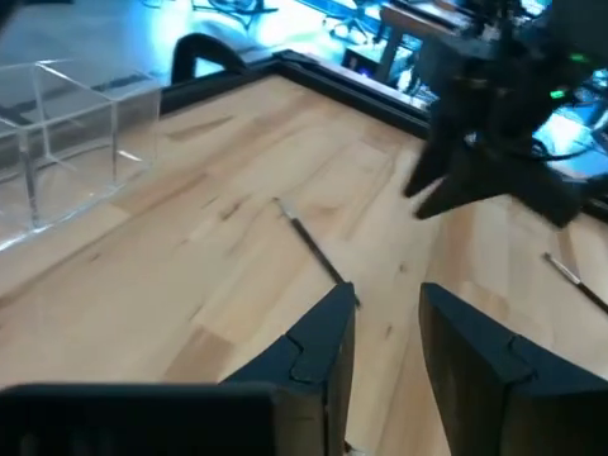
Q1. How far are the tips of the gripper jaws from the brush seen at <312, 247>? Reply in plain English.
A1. Looks like 24.5 centimeters.

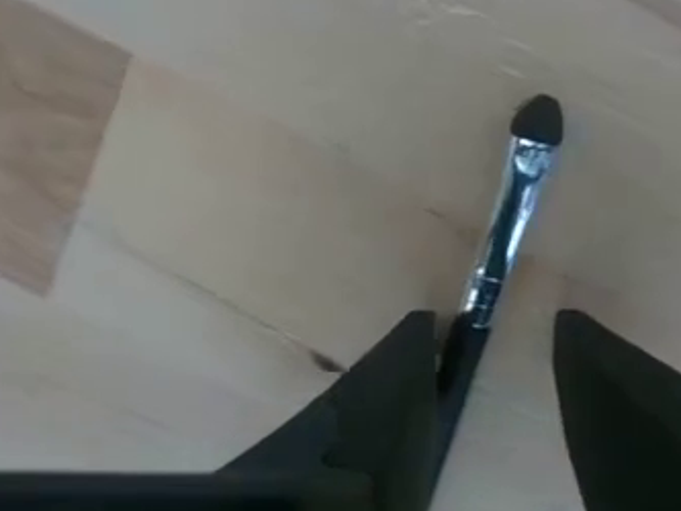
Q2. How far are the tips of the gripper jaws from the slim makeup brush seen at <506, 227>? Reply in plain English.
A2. Looks like 1.9 centimeters.

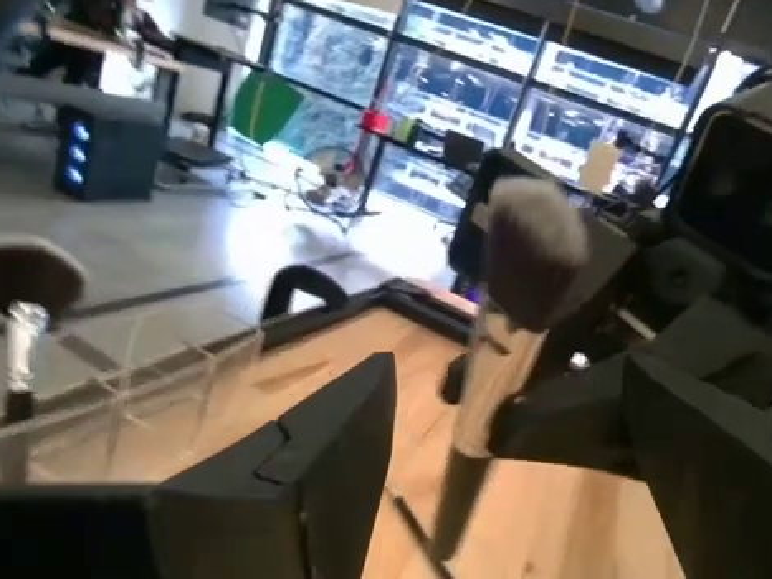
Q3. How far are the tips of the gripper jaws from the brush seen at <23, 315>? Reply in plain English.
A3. Looks like 30.2 centimeters.

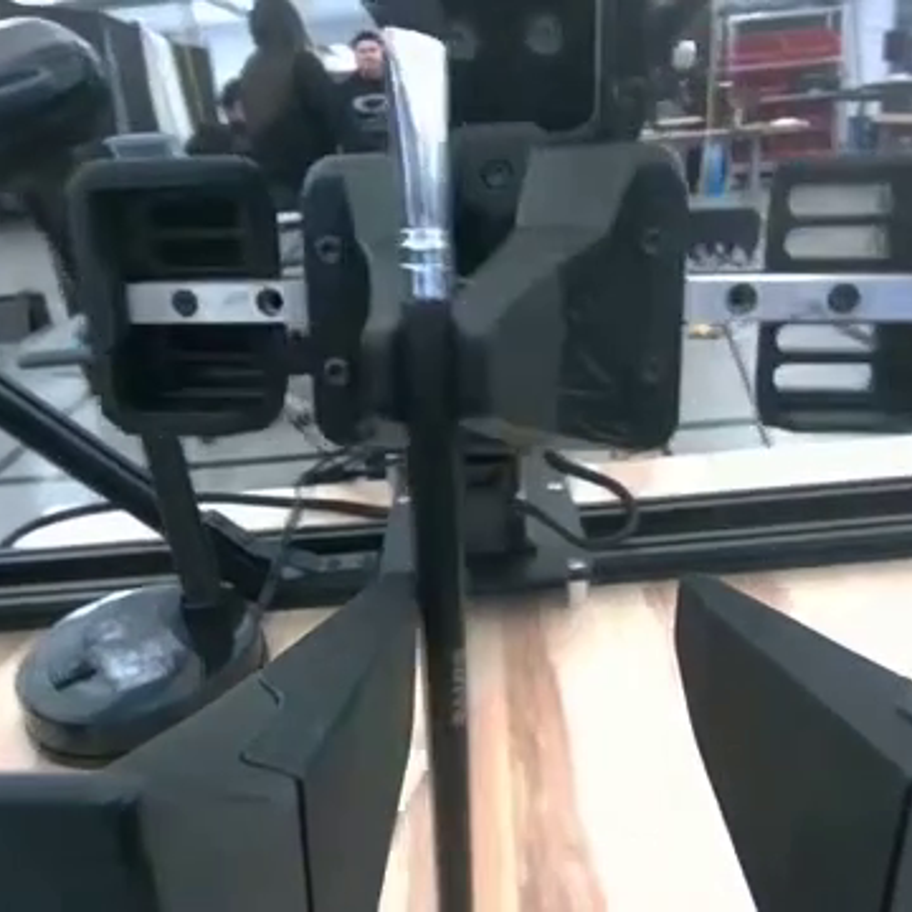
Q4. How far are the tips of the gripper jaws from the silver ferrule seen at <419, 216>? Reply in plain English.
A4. Looks like 5.4 centimeters.

